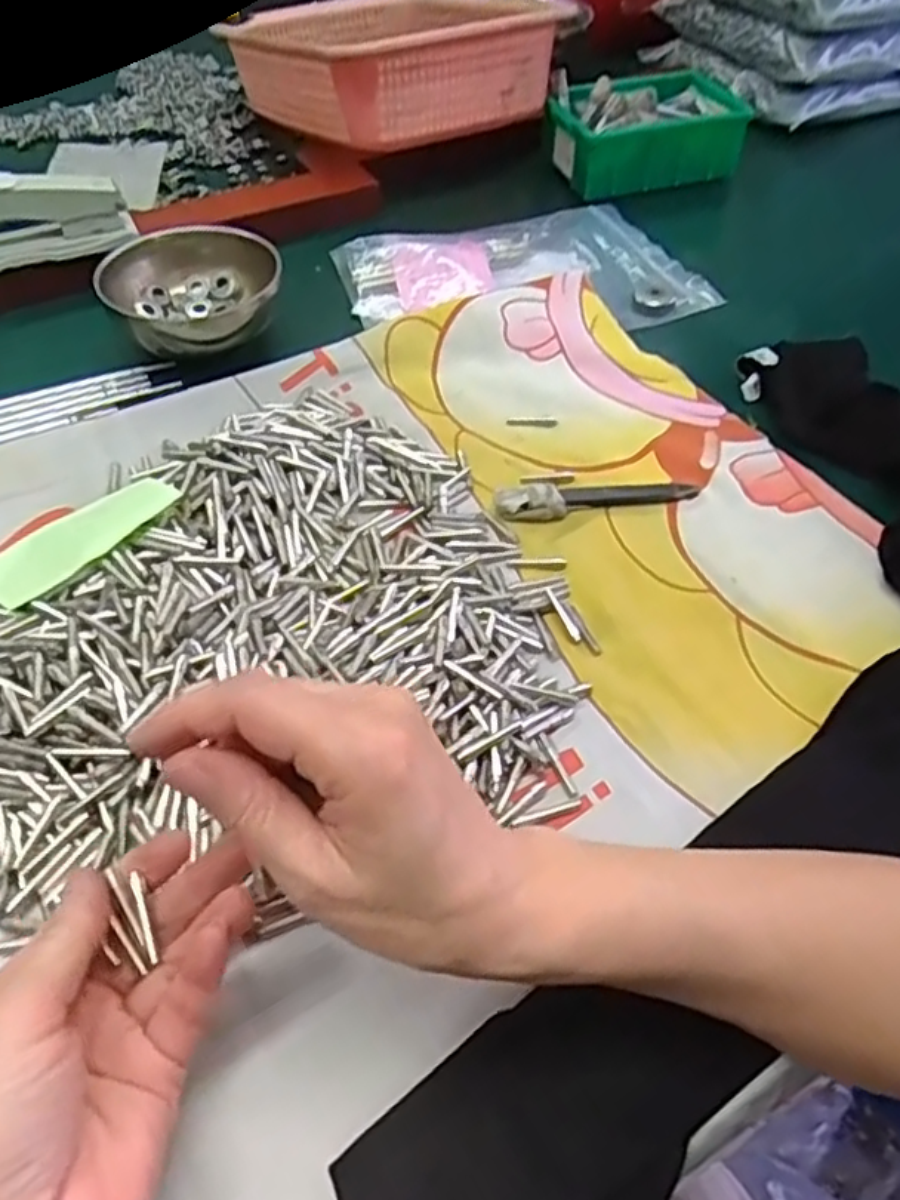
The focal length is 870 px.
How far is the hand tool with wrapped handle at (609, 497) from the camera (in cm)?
45.1
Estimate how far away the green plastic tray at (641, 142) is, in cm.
69.8
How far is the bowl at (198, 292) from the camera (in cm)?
53.8
